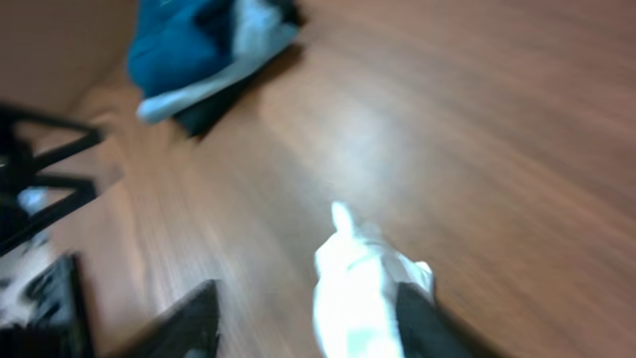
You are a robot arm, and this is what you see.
**If every pixel's y were replaced by height minus y, which side would the dark garment near 180,53 land on, right or left?**
left

**The dark garment near 180,53 would end up on which side, right or left, if the picture were turned through 180°?**
right

